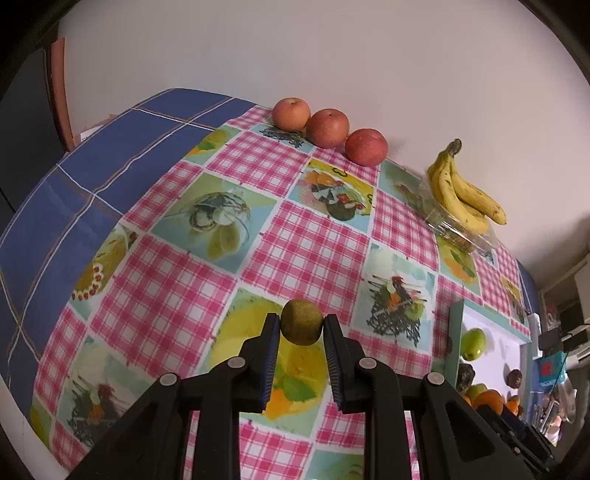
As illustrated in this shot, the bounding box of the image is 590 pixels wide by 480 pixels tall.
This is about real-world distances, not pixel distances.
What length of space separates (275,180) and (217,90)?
0.359 m

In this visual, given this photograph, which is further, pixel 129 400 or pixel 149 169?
pixel 149 169

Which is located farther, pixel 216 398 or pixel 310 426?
pixel 310 426

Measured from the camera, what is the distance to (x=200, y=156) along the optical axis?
28.7cm

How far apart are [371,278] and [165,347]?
233 millimetres

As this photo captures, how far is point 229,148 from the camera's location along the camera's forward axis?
0.305 meters

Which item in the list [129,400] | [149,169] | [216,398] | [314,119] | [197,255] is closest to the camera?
[216,398]

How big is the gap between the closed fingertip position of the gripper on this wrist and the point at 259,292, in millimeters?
94

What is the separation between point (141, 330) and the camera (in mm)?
166

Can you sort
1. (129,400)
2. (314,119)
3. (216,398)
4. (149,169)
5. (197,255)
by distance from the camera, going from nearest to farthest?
(216,398)
(129,400)
(197,255)
(149,169)
(314,119)

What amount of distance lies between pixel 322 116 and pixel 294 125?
5.6 centimetres

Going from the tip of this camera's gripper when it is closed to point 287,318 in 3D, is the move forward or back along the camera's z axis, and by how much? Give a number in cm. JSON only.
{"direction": "back", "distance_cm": 2.2}

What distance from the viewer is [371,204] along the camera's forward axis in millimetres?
322

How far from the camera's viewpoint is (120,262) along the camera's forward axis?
0.613 ft

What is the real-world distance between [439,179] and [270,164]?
0.856 ft

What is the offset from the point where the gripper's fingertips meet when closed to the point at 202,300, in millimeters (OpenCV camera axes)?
(-91, 3, 68)

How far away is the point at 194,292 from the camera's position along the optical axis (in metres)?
0.199

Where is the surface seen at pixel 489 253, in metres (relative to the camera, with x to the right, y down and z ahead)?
(0.441, -0.015, 0.388)

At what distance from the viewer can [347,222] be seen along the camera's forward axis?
28.9 cm

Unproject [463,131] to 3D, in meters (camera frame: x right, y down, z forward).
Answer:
(0.333, -0.260, 0.312)

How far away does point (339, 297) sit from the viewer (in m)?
0.238

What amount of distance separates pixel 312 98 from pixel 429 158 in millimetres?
277

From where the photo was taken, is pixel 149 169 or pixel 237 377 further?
pixel 149 169

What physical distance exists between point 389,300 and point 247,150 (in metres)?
0.291

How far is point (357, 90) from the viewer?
342 millimetres

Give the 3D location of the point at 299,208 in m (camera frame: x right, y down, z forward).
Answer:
(0.001, -0.065, 0.282)

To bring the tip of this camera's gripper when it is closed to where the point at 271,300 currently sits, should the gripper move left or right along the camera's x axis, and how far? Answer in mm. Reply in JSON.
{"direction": "left", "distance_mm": 26}
